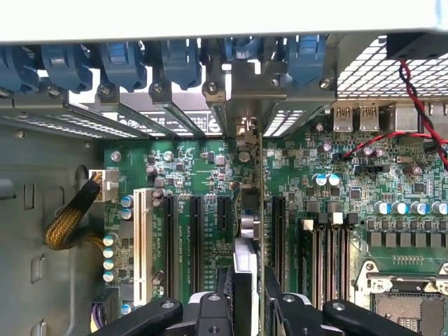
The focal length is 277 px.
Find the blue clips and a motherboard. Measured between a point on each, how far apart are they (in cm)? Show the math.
Blue clips: at (178, 59), depth ≈ 8.9 cm
Motherboard: at (329, 210), depth ≈ 20.4 cm
Offset across the image ≈ 11.4 cm
Depth offset = 20.4 - 8.9 = 11.5 cm
Total distance = sqrt(offset across the image^2 + depth offset^2) = sqrt(11.4^2 + 11.5^2) = 16.2 cm
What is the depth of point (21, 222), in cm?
14.6
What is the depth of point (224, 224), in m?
0.204
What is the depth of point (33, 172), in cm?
15.5
